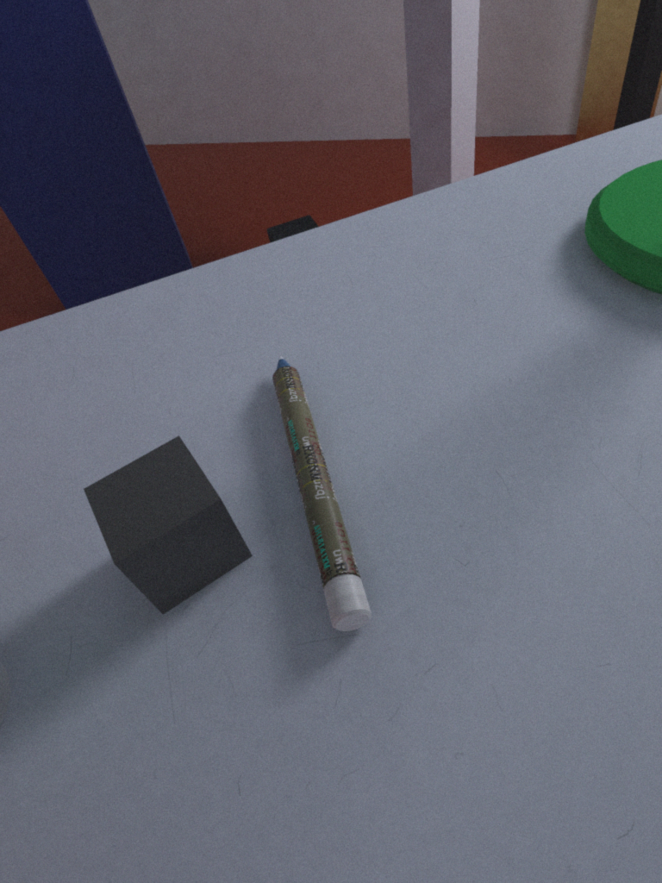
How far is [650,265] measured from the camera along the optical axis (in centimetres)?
24.6

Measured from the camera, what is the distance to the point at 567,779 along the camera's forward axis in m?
0.134

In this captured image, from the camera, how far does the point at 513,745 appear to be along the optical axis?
14.1 centimetres

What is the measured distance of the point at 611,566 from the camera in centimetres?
16.9

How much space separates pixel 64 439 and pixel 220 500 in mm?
131

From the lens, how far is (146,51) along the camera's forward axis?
3137 millimetres

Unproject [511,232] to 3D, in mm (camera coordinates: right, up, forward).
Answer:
(108, 125, 313)

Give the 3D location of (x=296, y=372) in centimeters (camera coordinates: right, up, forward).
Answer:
(-1.6, 3.2, 24.4)

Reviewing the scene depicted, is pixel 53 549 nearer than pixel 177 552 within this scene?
No

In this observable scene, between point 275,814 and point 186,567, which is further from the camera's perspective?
point 186,567

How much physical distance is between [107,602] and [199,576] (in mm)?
38

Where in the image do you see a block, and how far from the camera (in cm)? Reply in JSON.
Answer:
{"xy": [166, 525], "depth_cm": 16.4}

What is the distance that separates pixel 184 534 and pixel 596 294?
0.227 metres

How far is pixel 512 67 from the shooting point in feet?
8.151

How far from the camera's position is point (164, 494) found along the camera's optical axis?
17.2 centimetres

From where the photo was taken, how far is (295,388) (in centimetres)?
23.4

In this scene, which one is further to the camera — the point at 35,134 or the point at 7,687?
the point at 35,134

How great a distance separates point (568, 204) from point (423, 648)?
0.290 meters
